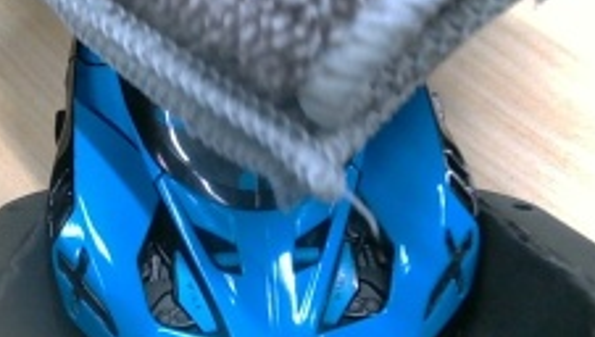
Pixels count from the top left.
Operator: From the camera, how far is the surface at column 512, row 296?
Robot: 79 millimetres
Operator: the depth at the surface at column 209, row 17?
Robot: 65 millimetres
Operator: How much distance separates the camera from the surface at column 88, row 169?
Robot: 77 millimetres
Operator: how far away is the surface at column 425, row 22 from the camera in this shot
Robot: 68 millimetres
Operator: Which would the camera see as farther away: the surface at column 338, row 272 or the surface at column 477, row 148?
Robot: the surface at column 477, row 148
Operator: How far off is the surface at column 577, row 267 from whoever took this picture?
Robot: 71 millimetres
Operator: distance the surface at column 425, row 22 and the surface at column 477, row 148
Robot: 68 millimetres
